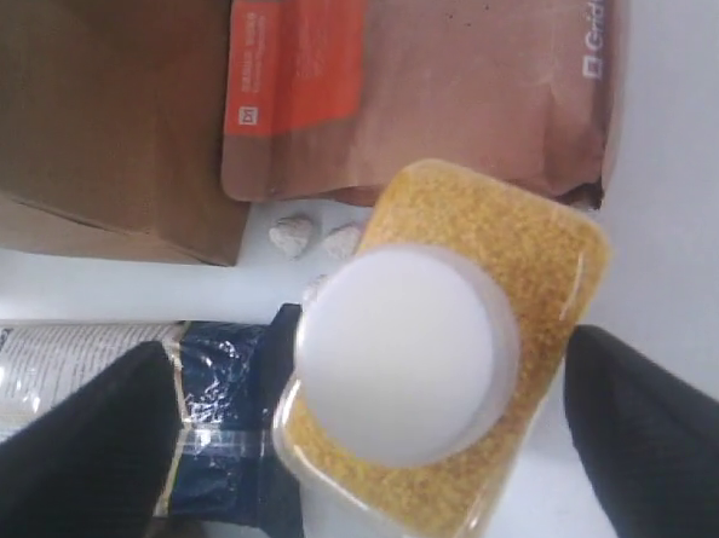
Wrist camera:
Going straight from the white lid at 404,354 to the spot at pixel 322,490 covers 5.2 cm.
In the comparison between the white lid at 404,354 and the spot at pixel 18,366, the closer to the camera is the white lid at 404,354.
Along the camera's viewing axis, the spot at pixel 102,109 is 21.5 cm out.
Comparing the spot at pixel 345,223 and the spot at pixel 322,490, the more distant object is the spot at pixel 345,223.
The depth of the spot at pixel 292,34 exceeds that of the spot at pixel 592,537 by 3.7 cm.
From the viewpoint of this photo, the spot at pixel 248,127 is 27.6 cm away.
